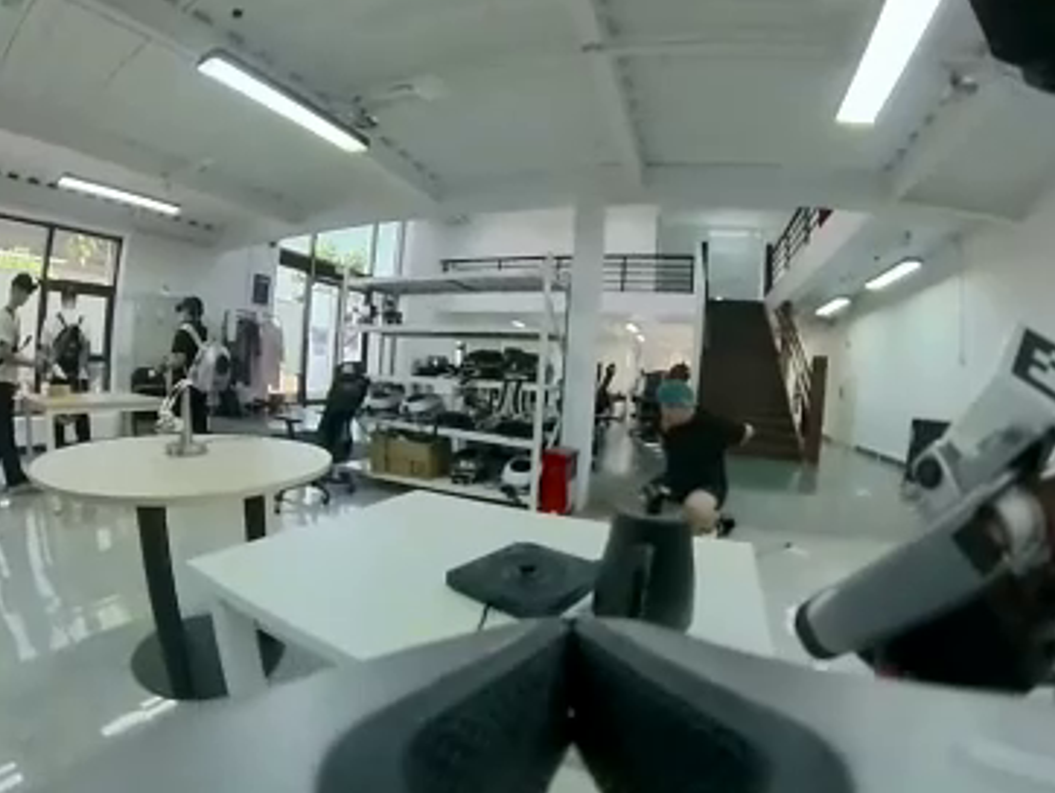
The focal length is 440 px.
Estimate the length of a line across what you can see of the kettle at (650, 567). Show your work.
Actual size ≈ 10.7 cm
Edge pixels: (602, 558), (691, 576)
Size in pixels = √((691 − 602)² + (576 − 558)²) = 91 px
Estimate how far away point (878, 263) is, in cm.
433.7
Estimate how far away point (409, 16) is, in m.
1.734
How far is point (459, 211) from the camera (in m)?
3.833
